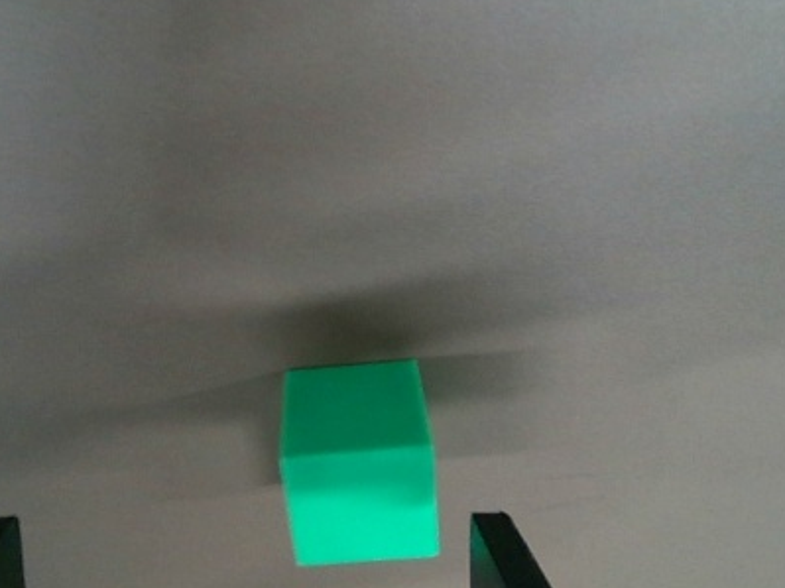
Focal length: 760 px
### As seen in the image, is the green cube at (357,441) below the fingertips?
no

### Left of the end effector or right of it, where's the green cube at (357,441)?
right

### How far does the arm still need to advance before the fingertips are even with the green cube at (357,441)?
20 millimetres

